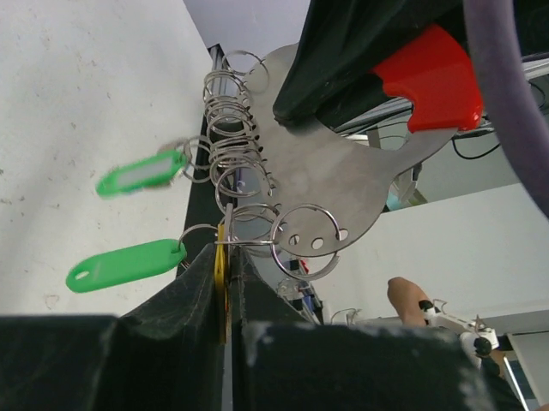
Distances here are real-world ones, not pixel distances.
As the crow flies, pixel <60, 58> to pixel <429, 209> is 278.8 centimeters.
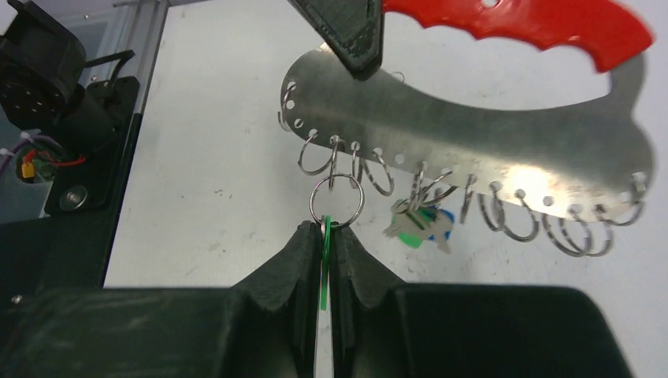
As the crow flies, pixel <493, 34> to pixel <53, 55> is 37.3 centimeters.
